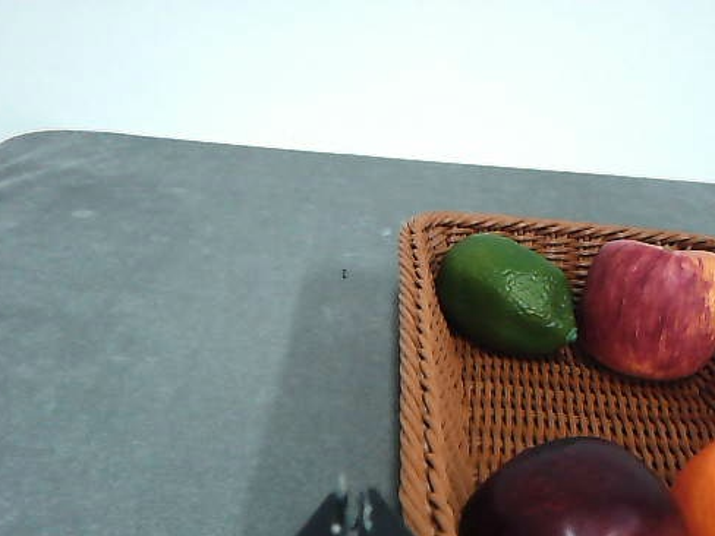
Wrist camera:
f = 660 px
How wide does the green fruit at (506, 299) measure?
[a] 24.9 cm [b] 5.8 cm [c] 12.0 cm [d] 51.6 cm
b
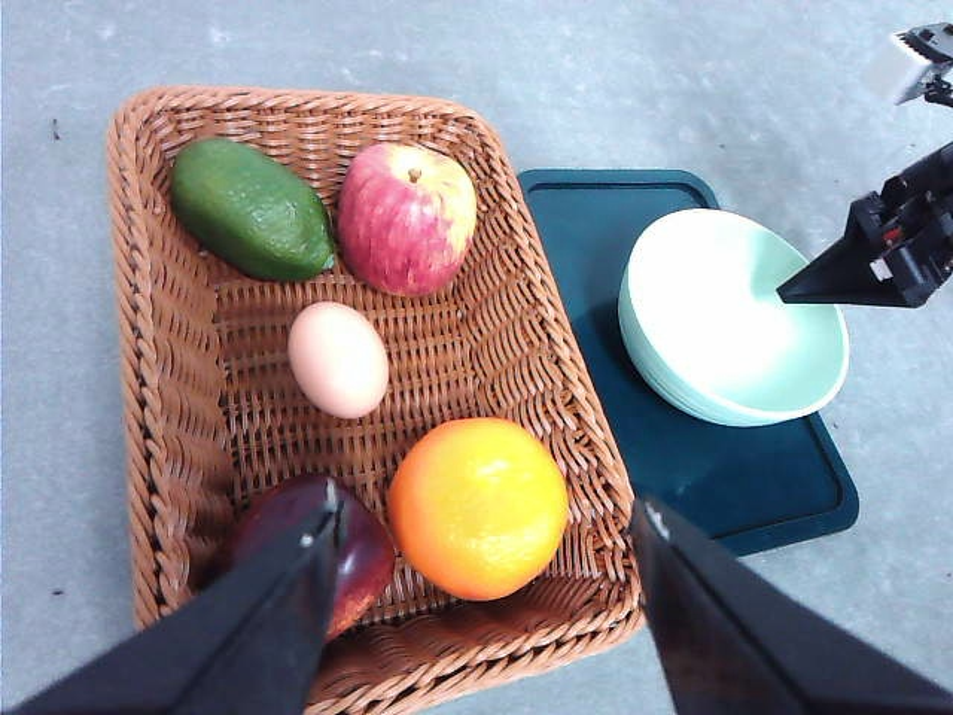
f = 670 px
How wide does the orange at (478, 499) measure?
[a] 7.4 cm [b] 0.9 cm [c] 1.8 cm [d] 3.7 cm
a
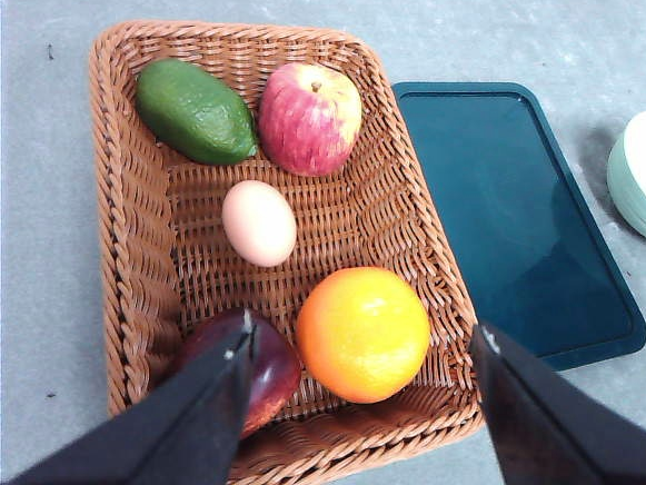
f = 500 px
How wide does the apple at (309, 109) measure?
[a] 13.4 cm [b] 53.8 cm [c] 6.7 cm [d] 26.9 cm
c
